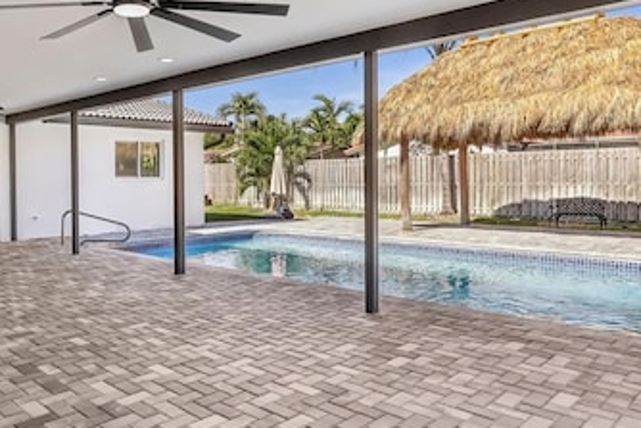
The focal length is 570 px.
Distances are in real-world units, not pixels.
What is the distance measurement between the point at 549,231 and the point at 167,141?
8.60 meters

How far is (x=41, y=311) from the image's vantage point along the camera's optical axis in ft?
17.6

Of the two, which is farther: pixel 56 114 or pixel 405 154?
pixel 405 154

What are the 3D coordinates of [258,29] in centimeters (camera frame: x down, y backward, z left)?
(-171, -516, 60)

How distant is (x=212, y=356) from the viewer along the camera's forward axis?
4.21 meters

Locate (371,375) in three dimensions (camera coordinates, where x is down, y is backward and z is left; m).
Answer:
(1.05, -3.90, -0.31)

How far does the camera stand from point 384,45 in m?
5.21

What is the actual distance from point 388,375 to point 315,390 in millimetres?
560

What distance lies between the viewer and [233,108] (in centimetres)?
2156

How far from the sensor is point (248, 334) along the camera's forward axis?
4781mm

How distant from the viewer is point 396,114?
11.7 meters

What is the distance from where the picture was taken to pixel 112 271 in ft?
25.2

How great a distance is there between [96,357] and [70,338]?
611 mm

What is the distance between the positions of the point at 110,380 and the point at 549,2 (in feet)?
13.1

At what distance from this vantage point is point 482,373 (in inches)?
158

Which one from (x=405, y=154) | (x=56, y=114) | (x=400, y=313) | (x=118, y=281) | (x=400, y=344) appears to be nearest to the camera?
(x=400, y=344)

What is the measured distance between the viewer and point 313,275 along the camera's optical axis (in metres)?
9.18

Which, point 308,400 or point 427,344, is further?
point 427,344

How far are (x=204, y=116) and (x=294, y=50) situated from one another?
9144 mm

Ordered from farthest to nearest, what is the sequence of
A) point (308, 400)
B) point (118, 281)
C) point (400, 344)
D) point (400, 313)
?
1. point (118, 281)
2. point (400, 313)
3. point (400, 344)
4. point (308, 400)

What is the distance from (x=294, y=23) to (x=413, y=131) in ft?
22.4

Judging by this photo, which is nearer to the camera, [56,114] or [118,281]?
[118,281]

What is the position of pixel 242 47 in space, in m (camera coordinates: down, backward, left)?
(-1.78, -5.91, 0.85)
